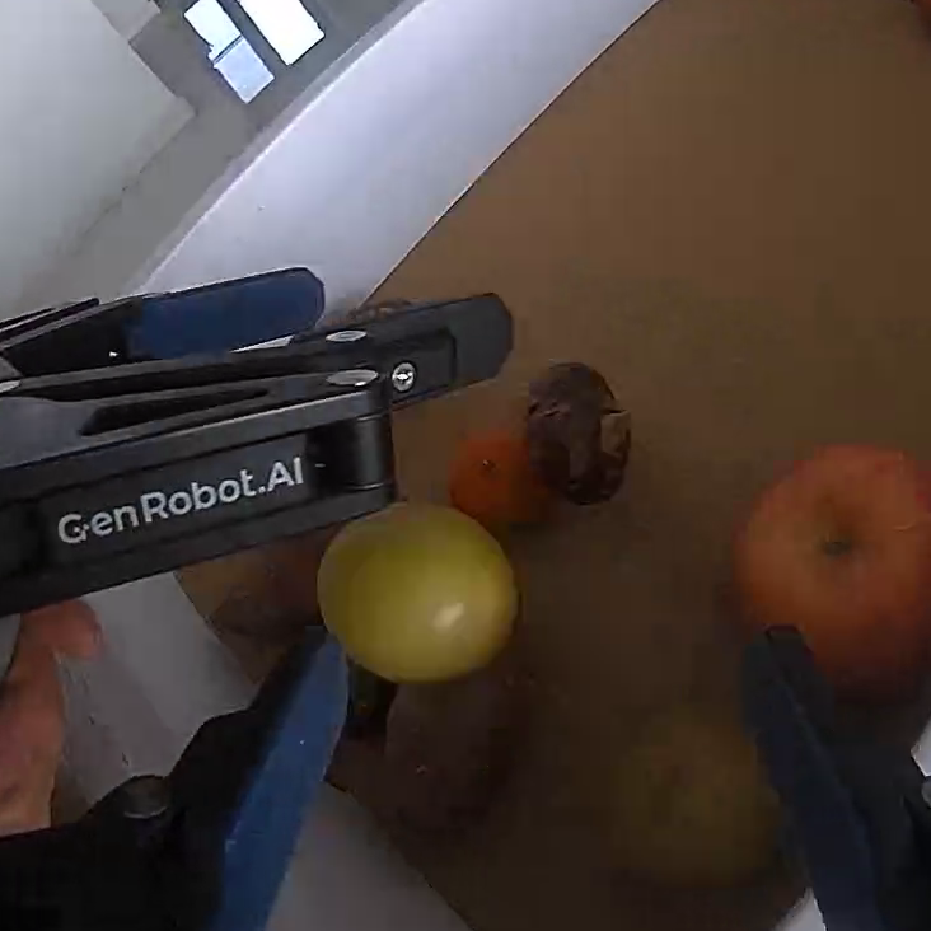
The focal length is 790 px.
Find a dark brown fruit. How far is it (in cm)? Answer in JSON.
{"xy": [575, 429], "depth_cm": 22.4}
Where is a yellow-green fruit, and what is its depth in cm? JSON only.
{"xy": [412, 584], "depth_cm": 20.9}
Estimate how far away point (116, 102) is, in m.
1.587
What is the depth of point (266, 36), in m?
2.193
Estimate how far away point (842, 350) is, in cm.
25.3
